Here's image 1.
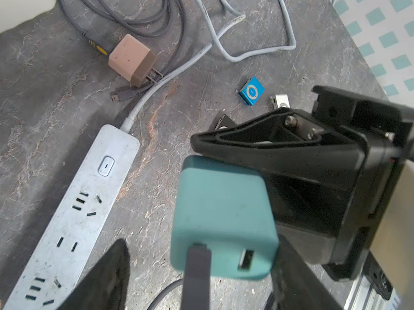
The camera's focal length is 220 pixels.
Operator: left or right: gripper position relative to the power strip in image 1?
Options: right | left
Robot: right
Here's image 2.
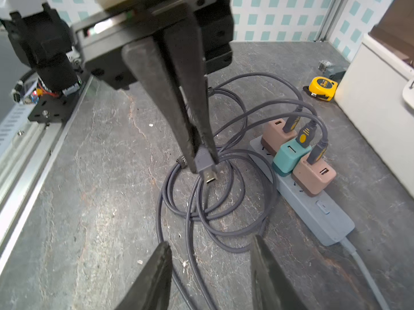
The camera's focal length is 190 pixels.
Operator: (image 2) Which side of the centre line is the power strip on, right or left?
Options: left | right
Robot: right
